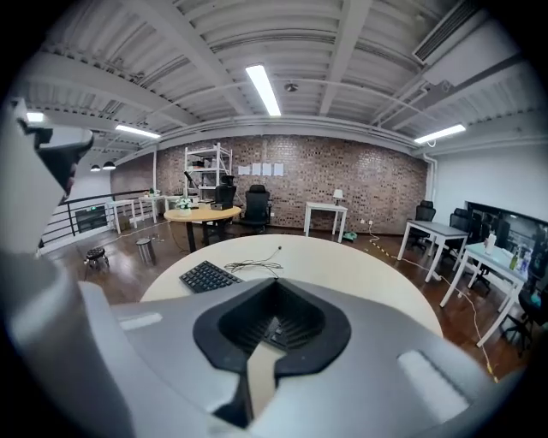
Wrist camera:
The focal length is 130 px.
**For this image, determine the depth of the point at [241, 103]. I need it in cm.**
202.5

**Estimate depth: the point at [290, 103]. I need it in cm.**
223.6

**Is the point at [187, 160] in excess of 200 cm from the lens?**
yes

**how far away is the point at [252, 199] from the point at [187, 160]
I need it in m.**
2.474

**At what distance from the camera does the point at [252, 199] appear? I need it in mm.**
2553

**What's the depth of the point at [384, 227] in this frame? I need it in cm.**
279.9

